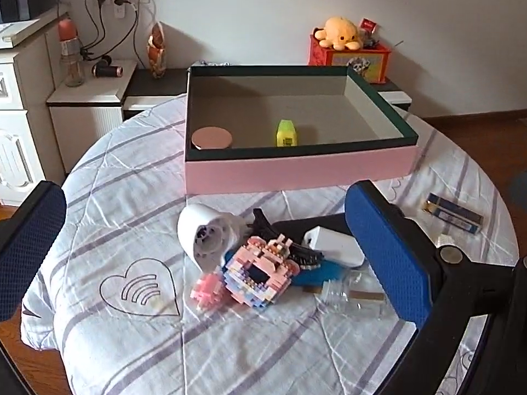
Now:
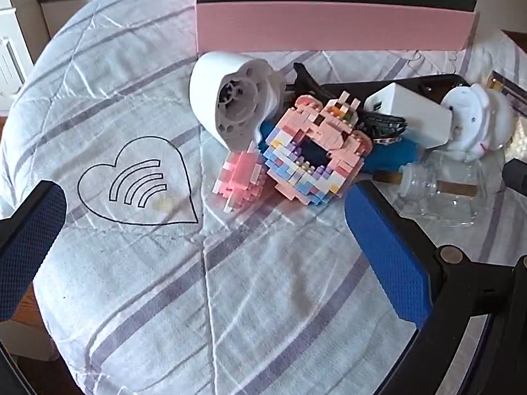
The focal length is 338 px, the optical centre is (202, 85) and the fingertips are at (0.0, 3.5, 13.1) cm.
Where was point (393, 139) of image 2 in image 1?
[314, 266]
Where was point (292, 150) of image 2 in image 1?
[241, 273]
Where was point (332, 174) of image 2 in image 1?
[268, 288]
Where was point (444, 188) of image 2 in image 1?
[359, 296]
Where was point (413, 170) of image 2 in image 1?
[331, 285]
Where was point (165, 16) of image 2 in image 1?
[162, 160]
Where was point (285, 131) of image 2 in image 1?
[238, 261]
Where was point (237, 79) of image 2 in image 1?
[209, 226]
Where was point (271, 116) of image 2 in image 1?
[233, 248]
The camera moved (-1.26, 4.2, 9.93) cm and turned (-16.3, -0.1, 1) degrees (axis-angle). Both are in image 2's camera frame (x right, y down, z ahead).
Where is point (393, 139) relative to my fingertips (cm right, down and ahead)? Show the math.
Same point in image 1: (314, 266)
Lens distortion: large, but it has little effect on this depth
With the camera's turn undone = (314, 266) rotated by (16.3, 0.1, -1) degrees = (306, 154)
Parallax in x = 306 − 393 = -87 px
Pixels from centre = 306 − 202 = 104 px
Depth = (focal length × move right − pixels from centre × move ahead) / parallax = (338 × (-1.26) − 104 × 9.93) / (-87) = (-425.88 − 1032.72) / (-87) = -1458.6 / (-87) = 16.8 cm
Right of the camera ≈ 10.8 cm
Down from the camera ≈ 3.1 cm
Offset = (right, down, depth) − fingertips = (10.8, 3.1, 16.8) − (0.0, 3.5, 13.1) = (10.8, -0.4, 3.7) cm
Would closing now pinch that exact spot? no
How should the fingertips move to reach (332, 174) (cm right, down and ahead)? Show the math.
Same point in image 1: (268, 288)
Lens distortion: large, but it has little effect on this depth
With the camera's turn undone = (268, 288) rotated by (16.3, 0.1, -1) degrees = (263, 173)
Parallax in x = 263 − 332 = -69 px
Pixels from centre = 263 − 202 = 61 px
Depth = (focal length × move right − pixels from centre × move ahead) / parallax = (338 × (-1.26) − 61 × 9.93) / (-69) = (-425.88 − 605.73) / (-69) = -1031.61 / (-69) = 15.0 cm
Right of the camera ≈ 6.2 cm
Down from the camera ≈ 4.2 cm
Offset = (right, down, depth) − fingertips = (6.2, 4.2, 15.0) − (0.0, 3.5, 13.1) = (6.2, 0.7, 1.9) cm
Would closing now pinch that exact spot? no
